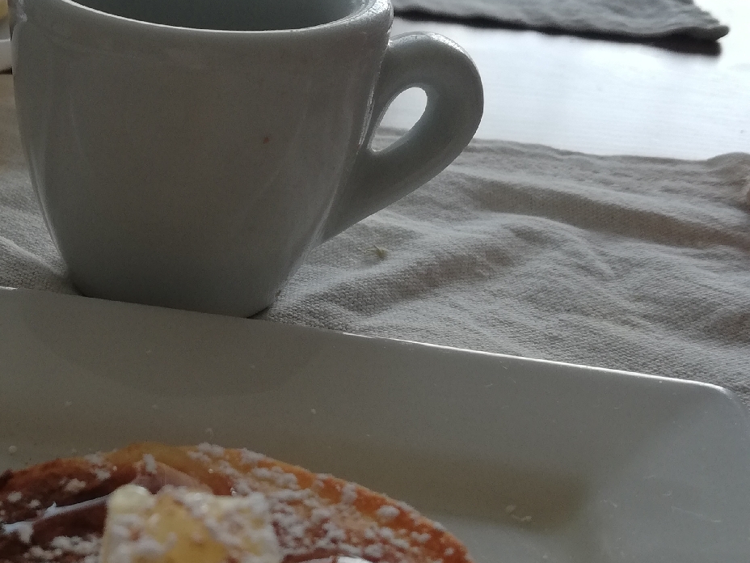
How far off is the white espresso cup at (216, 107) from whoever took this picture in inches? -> 12.1
